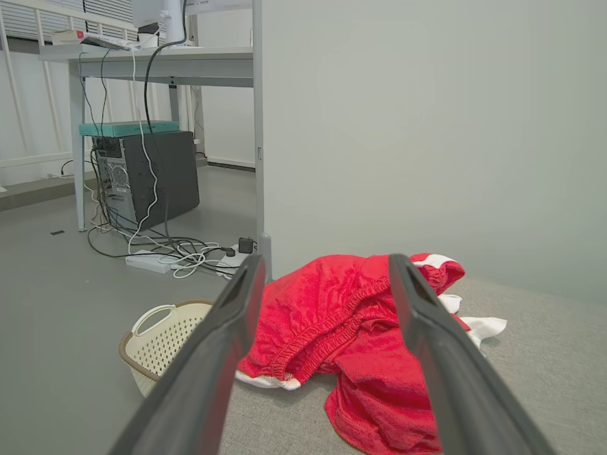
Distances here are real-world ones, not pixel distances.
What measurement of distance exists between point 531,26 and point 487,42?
0.270ft

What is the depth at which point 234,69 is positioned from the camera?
89.6cm

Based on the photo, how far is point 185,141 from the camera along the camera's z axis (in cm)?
175.9

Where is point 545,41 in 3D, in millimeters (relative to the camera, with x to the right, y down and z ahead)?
(471, -367, 559)

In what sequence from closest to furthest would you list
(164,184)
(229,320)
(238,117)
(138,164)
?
(229,320) → (138,164) → (164,184) → (238,117)

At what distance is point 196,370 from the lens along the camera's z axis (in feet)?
0.214

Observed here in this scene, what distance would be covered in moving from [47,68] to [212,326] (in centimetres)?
263.6

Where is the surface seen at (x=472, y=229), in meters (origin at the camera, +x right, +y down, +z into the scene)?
(0.408, 0.005, 0.714)

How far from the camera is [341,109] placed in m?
0.767

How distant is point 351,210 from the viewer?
0.832m

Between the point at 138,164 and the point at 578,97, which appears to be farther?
the point at 138,164

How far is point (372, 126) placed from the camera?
2.447 ft

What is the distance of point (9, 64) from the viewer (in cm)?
174.7

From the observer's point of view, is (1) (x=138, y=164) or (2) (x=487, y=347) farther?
(1) (x=138, y=164)

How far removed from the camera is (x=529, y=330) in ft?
1.132

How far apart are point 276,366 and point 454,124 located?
64.5 cm

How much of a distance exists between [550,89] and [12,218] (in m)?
2.320

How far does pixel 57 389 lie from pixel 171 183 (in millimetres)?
1173

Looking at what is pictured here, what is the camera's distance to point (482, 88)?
2.059 ft

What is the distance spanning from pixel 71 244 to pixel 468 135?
1.603m

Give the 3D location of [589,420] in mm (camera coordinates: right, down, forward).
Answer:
(248, 168, 228)

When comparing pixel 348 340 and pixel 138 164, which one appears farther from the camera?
pixel 138 164

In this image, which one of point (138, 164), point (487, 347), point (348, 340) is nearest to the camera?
point (348, 340)
